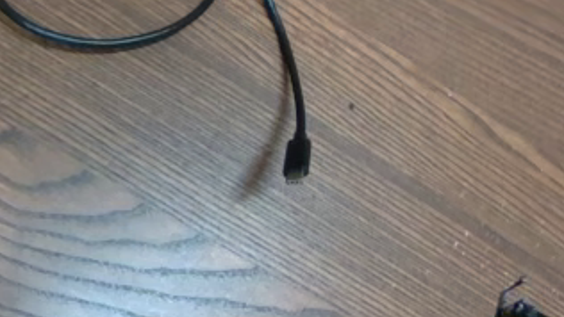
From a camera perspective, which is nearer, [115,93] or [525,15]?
[115,93]

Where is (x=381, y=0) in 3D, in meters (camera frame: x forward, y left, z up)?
(0.377, -0.063, 0.102)

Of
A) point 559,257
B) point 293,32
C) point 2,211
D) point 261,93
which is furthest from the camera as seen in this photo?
point 559,257

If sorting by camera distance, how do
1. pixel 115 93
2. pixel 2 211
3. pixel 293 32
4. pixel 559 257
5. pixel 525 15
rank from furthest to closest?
pixel 525 15
pixel 559 257
pixel 293 32
pixel 115 93
pixel 2 211

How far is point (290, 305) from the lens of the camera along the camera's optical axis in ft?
0.95

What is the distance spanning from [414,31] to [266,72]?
0.382 ft

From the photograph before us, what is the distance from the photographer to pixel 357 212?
1.057 feet

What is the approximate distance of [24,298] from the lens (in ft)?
0.78

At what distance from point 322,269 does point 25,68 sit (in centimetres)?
17.7

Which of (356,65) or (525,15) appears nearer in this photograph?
(356,65)

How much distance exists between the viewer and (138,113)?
28.3cm

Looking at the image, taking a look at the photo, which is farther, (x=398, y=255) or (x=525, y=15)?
(x=525, y=15)

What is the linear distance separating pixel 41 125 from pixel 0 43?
1.79 inches

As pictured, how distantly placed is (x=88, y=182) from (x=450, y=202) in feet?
0.68

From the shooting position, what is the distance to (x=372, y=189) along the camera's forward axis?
0.33 meters

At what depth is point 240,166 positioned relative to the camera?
29.9 cm

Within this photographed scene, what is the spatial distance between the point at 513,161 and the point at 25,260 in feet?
0.97

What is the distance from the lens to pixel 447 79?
1.250 feet

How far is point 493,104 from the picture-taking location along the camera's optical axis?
0.39 meters

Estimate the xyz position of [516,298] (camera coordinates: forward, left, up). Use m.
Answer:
(0.353, -0.133, -0.080)

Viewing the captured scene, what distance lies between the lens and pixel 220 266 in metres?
0.28

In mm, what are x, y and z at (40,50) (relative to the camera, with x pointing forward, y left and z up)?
(269, 118, 52)

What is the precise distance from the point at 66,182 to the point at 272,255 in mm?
106
